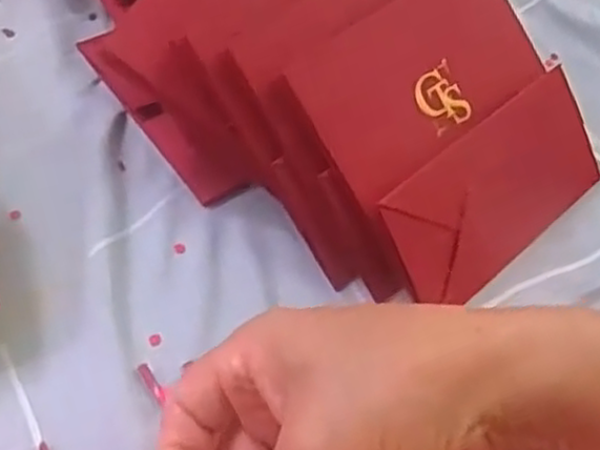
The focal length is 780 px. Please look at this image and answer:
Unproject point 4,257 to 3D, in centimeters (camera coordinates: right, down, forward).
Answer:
(-13.9, 1.5, 36.7)

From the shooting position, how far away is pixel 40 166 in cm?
39.7

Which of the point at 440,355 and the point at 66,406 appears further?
the point at 66,406

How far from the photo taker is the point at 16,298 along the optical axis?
35.5cm

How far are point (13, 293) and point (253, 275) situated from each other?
110 millimetres

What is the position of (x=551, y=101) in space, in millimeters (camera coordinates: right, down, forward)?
(131, -65, 404)

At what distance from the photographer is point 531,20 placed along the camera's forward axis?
505 mm

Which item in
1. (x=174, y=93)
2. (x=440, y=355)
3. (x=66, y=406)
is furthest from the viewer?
(x=174, y=93)

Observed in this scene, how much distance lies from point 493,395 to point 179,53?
0.212 metres

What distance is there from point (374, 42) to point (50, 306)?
193 millimetres

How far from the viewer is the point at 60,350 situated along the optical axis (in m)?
0.342

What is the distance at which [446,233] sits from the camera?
1.185 feet

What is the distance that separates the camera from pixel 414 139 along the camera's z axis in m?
0.364

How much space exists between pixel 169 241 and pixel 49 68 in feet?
0.457

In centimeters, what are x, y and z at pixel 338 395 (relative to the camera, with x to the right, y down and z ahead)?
(1.1, 4.9, 22.6)

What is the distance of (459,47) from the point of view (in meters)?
0.384

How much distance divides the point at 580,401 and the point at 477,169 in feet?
0.530

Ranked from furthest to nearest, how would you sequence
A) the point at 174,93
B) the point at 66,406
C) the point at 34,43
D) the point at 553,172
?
the point at 34,43, the point at 553,172, the point at 174,93, the point at 66,406

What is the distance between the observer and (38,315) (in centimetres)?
35.1

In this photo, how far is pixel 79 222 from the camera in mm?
377

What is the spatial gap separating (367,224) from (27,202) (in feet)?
0.554

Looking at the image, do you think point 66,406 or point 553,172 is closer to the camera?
point 66,406

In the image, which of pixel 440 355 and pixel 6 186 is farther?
pixel 6 186
